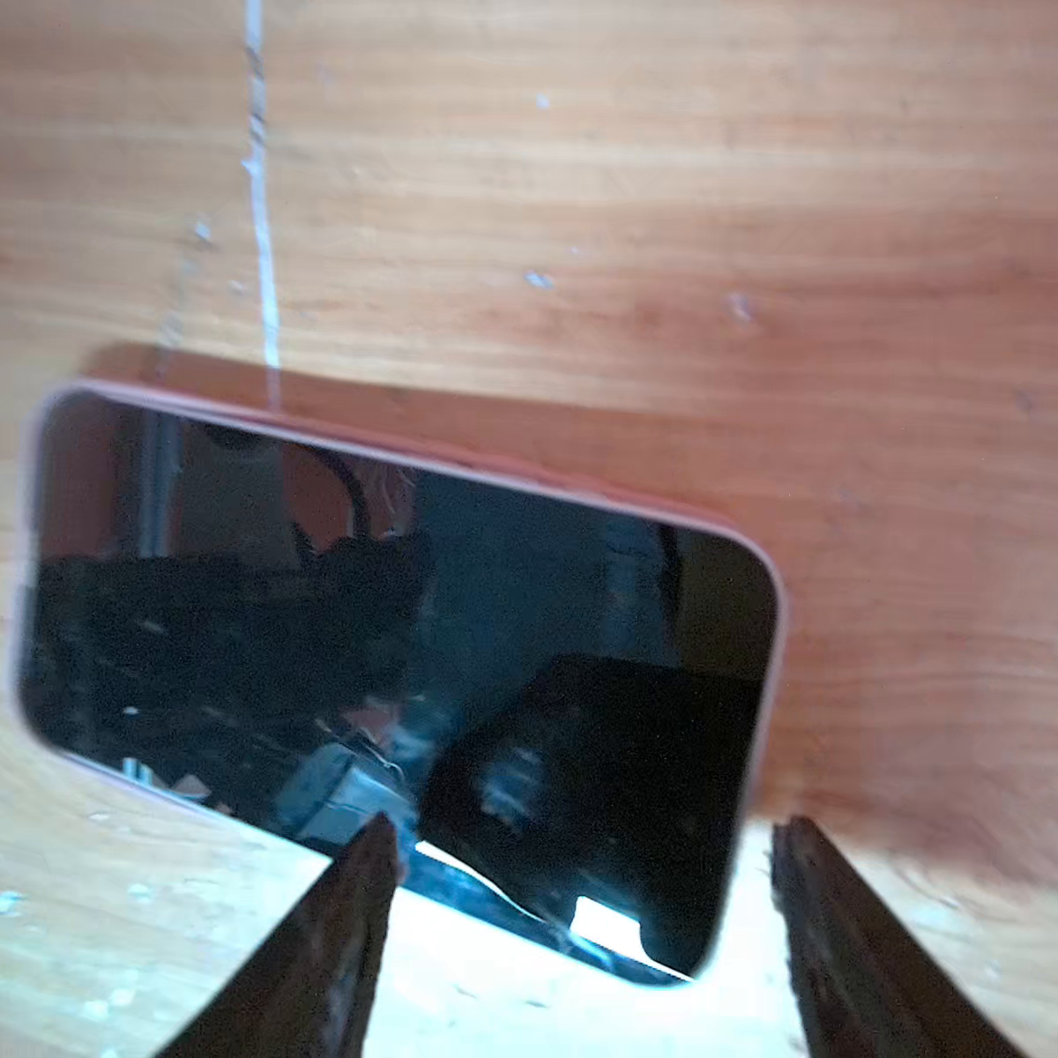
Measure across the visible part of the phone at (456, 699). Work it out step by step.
True size ≈ 15.8 cm
Edges: (20, 601), (752, 766)
Apparent size = sqrt((752 - 20)^2 + (766 - 601)^2) = 750 px
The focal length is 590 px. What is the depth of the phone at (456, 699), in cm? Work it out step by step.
Depth = focal length * true size / apparent size = 590 * 15.8 / 750 = 12.4 cm
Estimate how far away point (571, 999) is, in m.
0.119
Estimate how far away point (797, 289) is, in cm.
10.2
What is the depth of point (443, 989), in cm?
12.3
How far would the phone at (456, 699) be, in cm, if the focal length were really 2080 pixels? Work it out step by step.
Depth = focal length * true size / apparent size = 2080 * 15.8 / 750 = 43.8 cm
